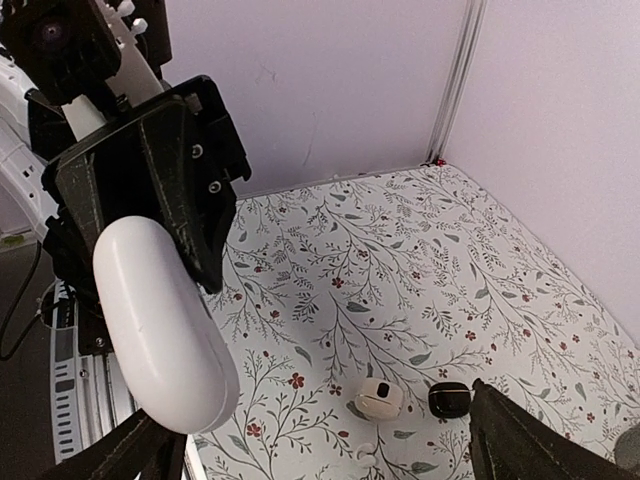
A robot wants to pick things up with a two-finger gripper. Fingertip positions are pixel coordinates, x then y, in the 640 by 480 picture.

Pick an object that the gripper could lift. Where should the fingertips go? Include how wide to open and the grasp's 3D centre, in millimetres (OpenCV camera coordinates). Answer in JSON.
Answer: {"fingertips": [[342, 407], [409, 390]], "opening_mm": 84, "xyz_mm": [63, 182, 354]}

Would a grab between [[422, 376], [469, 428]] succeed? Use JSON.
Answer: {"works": true}

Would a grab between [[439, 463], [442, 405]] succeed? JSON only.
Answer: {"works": false, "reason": "finger_hits_object"}

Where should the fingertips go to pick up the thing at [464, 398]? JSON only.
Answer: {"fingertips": [[426, 380], [465, 423]]}

